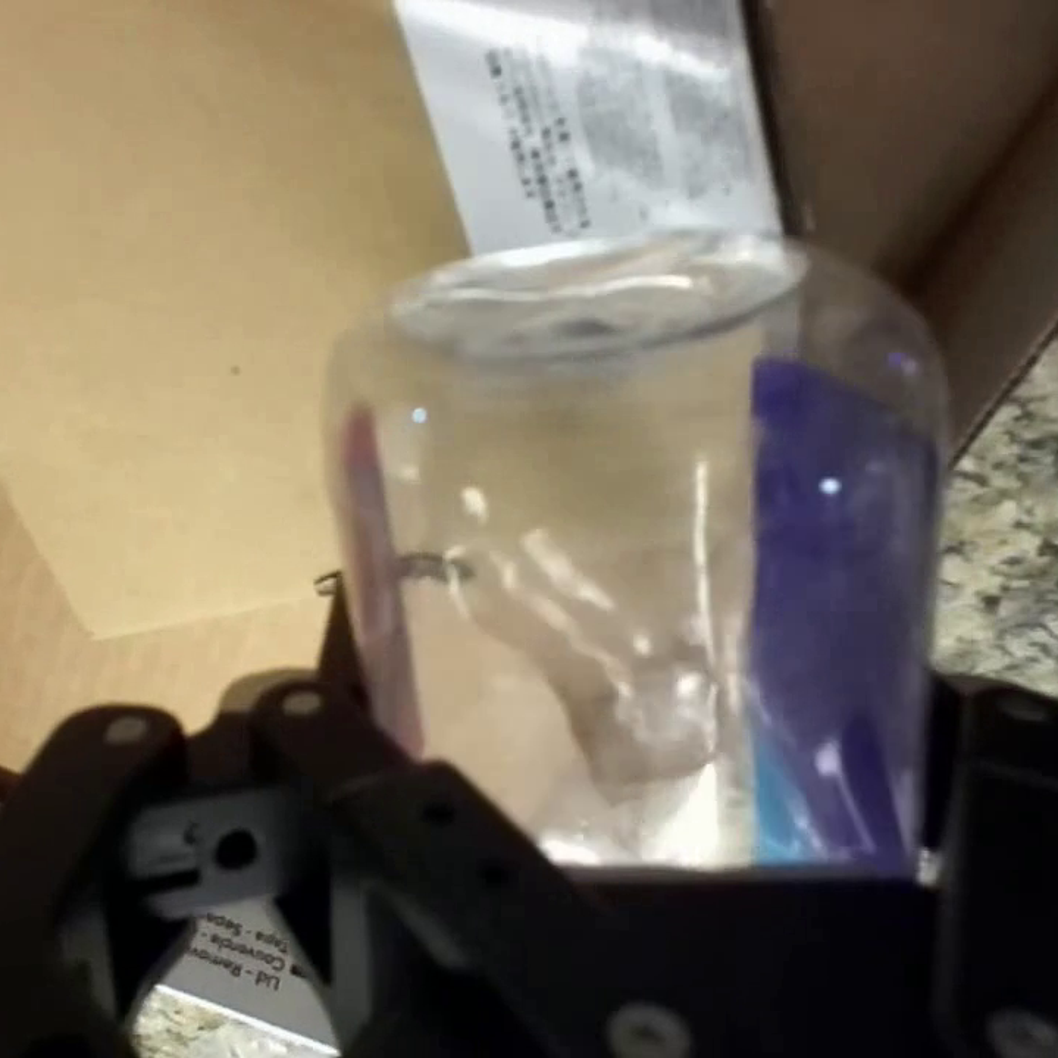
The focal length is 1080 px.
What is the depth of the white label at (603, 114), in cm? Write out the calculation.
Actual size: about 5.2 cm
Edge pixels: (432, 127), (759, 103)
Apparent size = sqrt((759 - 432)^2 + (127 - 103)^2) = 328 px
Distance = focal length * actual size / apparent size = 1080 * 5.2 / 328 = 17.1 cm
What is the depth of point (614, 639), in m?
0.153
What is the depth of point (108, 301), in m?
0.202
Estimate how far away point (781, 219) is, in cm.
18.1
